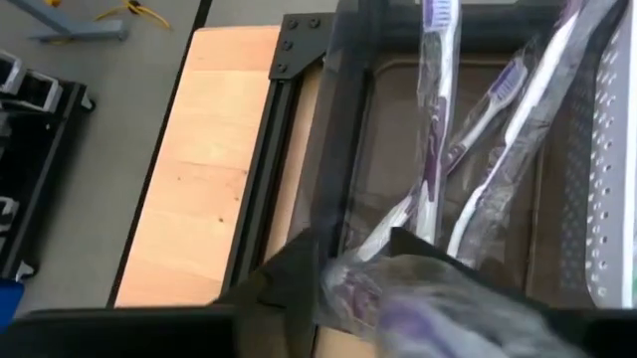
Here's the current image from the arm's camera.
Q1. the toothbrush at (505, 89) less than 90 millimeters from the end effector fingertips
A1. No

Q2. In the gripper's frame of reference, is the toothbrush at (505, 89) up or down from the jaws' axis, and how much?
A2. Up: 41 millimeters

